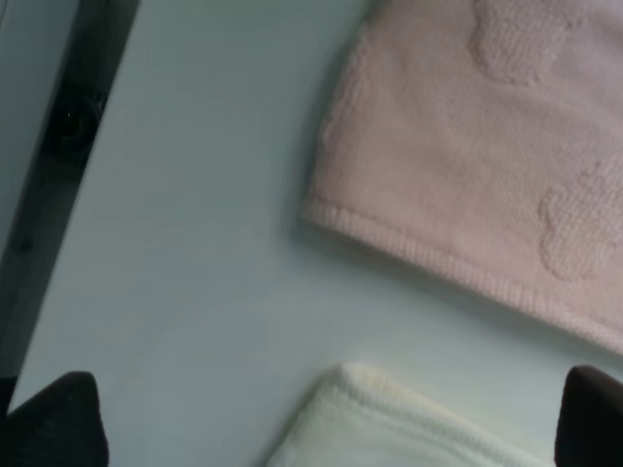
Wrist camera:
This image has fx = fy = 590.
Question: the surface at (x=138, y=380) further than 42cm from cam
Answer: No.

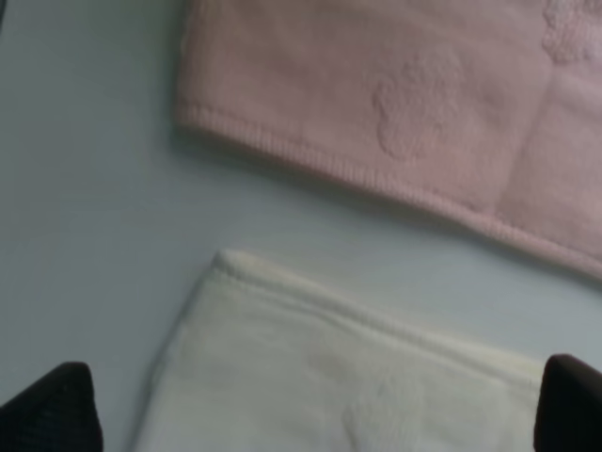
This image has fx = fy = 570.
Question: the surface at (x=393, y=438) further than 30cm from cam
Answer: No.

